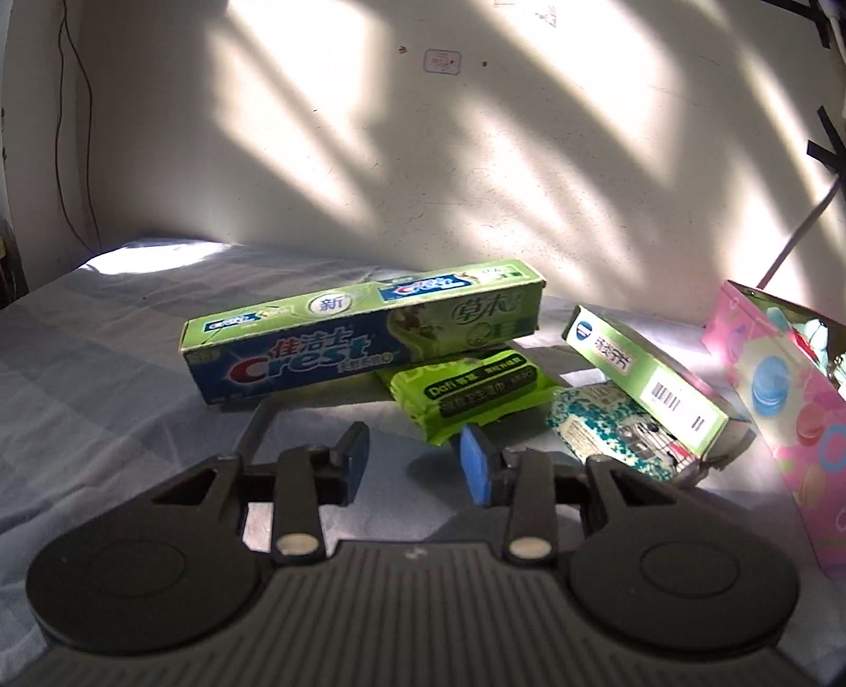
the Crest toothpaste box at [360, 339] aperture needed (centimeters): 4.9
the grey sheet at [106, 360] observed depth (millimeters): 221
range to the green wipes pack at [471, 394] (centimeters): 19.8
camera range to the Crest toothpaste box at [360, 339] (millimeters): 201
